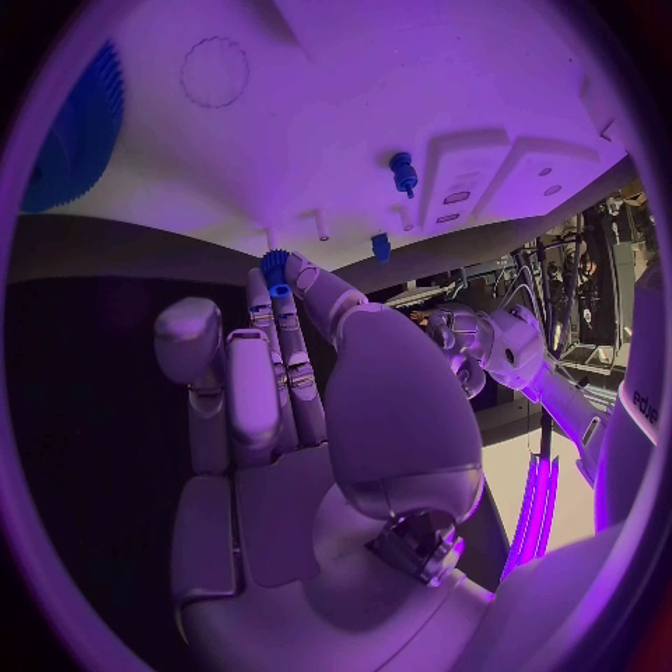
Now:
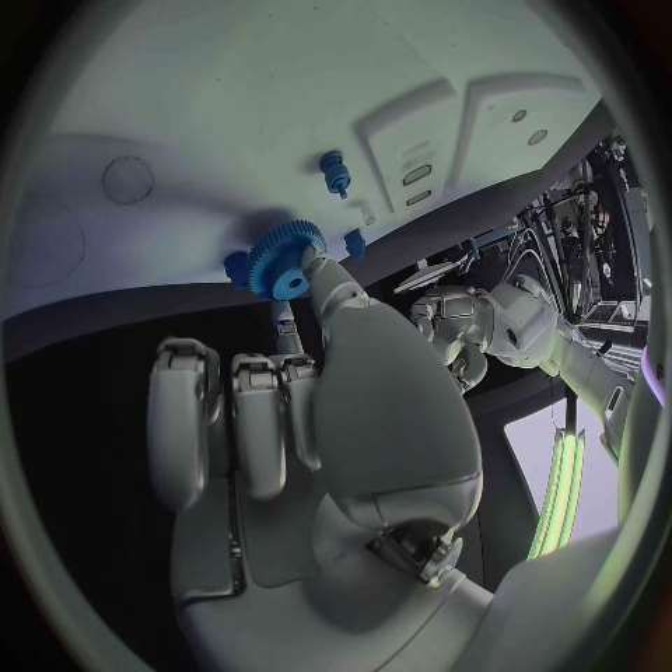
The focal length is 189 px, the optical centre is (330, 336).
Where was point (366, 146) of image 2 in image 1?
[431, 160]
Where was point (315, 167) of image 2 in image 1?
[385, 163]
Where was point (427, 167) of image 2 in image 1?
[467, 193]
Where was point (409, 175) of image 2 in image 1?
[451, 196]
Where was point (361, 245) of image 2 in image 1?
[387, 249]
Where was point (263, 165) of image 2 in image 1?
[350, 140]
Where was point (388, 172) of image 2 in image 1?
[438, 188]
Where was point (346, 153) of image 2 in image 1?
[413, 160]
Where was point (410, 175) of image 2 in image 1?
[452, 196]
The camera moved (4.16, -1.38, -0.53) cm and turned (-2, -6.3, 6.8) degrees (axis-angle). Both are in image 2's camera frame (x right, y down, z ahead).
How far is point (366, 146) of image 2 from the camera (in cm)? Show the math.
Match in image 1: (431, 160)
Lens distortion: too large to triangulate
Depth by eye ≈ 8.6 cm
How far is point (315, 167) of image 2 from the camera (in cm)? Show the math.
Match in image 1: (385, 163)
Lens distortion: too large to triangulate
Depth by eye ≈ 9.1 cm
